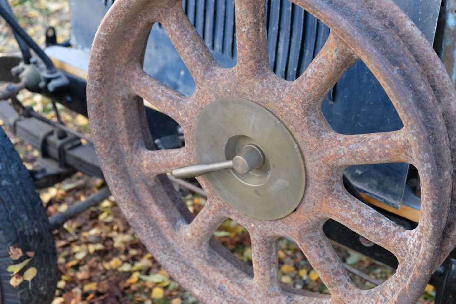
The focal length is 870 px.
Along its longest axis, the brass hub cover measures 0.19 m.
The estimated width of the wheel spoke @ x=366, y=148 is 0.04 m.
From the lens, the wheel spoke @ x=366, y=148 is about 1.09 m away.
